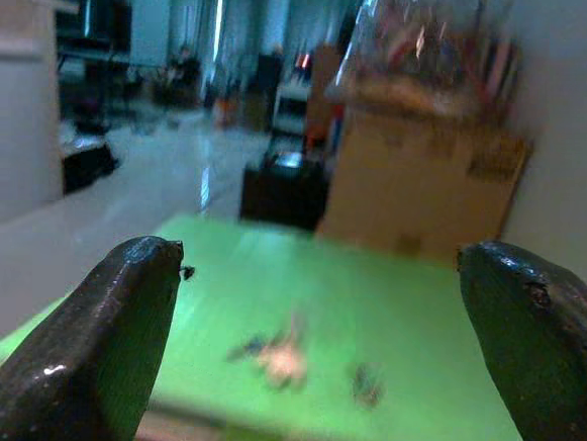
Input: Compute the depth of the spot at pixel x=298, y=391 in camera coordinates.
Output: roughly 40.4cm
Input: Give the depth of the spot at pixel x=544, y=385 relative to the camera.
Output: roughly 7.1cm
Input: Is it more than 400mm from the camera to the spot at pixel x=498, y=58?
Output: yes
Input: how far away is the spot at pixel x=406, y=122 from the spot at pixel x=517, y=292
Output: roughly 68.8cm
